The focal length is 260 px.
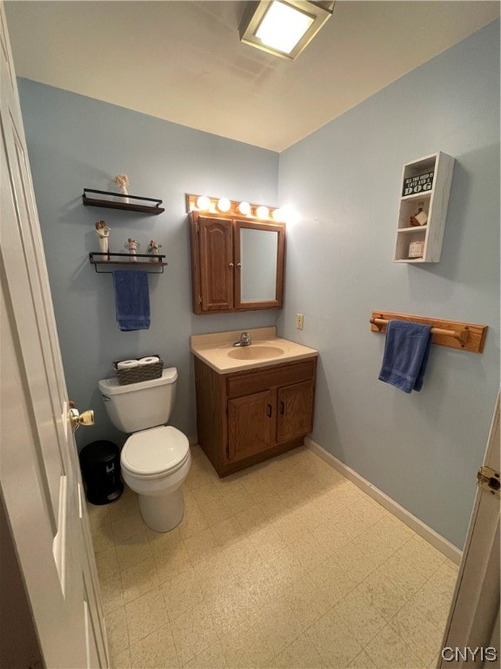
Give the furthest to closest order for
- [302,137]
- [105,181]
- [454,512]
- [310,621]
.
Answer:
1. [302,137]
2. [105,181]
3. [454,512]
4. [310,621]

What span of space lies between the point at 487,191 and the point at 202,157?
5.51 ft

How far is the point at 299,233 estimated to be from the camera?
206 cm

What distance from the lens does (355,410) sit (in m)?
1.79

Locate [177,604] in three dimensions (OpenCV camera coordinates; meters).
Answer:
(-0.33, 1.20, 1.17)

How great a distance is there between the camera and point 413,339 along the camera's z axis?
137cm

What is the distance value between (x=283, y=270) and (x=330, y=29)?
1.35 metres

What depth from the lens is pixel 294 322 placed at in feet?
7.29

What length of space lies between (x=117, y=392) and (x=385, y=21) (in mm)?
2176

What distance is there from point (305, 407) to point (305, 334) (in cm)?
58

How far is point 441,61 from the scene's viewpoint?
3.90 ft

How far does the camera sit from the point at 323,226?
1847 mm

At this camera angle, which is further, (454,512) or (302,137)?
(302,137)

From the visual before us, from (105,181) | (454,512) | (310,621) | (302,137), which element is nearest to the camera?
(310,621)

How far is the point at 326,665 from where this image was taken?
1001mm

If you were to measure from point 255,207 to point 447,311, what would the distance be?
153 centimetres

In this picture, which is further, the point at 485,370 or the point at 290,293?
the point at 290,293

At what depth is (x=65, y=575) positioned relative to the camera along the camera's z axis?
44cm

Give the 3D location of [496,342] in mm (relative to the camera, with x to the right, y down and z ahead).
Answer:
(1063, 36, 1140)

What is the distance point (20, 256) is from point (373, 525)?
2009 mm

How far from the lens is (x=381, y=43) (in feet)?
3.77

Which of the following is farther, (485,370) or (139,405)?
(139,405)

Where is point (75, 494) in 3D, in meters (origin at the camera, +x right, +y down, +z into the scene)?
(-0.48, 0.44, 0.73)
